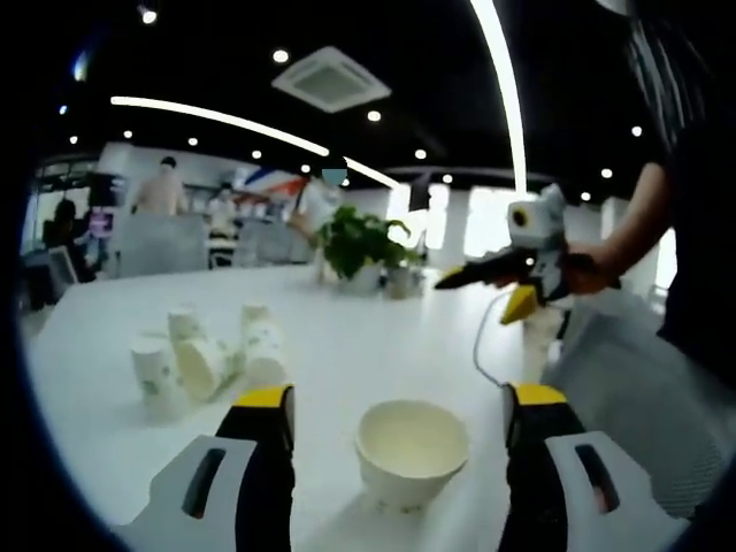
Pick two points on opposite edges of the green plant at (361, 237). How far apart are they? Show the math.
Real size: about 30.9 cm
Edges: (323, 248), (406, 226)
Size in the image = sqrt((406 - 323)^2 + (248 - 226)^2) = 86 px
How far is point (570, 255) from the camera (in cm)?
23.9
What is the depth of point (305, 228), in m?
1.484
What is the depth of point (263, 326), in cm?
30.5
